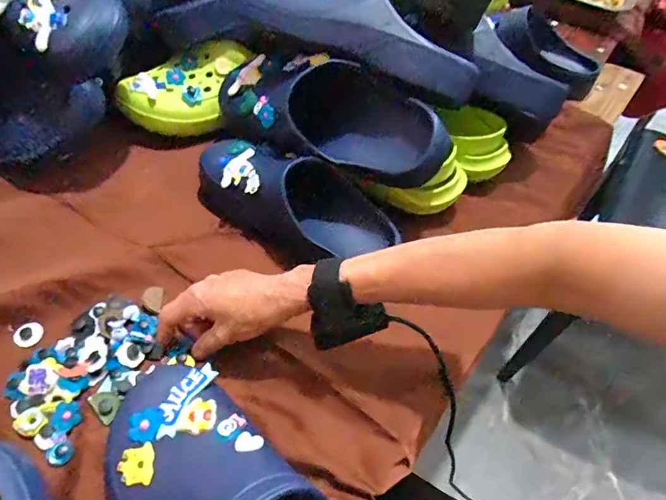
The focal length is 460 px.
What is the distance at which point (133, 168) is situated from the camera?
586 mm

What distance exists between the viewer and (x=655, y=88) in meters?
1.037

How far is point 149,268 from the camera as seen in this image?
1.622 ft

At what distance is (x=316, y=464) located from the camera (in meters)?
0.382

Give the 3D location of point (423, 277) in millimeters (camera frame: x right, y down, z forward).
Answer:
(69, 21, 348)

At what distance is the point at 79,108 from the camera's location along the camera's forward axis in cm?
55.3

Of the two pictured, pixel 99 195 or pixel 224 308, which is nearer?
pixel 224 308

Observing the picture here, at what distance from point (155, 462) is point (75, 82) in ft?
1.420

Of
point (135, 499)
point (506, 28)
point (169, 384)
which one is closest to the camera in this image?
point (135, 499)

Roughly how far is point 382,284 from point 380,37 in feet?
0.902

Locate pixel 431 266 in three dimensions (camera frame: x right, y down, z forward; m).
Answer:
(0.074, 0.013, 0.344)

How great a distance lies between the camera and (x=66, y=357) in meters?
0.428

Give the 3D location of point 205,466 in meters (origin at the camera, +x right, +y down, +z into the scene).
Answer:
(-0.091, 0.155, 0.324)

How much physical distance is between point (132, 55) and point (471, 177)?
462 millimetres

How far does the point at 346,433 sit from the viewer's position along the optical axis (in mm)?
398

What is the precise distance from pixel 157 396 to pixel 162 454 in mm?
45

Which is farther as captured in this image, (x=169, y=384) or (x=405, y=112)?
(x=405, y=112)

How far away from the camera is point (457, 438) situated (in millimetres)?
983

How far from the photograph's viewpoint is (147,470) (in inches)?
12.99

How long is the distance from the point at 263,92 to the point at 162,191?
0.566ft

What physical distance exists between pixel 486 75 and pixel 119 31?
429 mm

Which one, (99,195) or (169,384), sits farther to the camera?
(99,195)

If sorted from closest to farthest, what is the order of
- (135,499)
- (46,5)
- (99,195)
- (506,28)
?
(135,499) → (46,5) → (99,195) → (506,28)
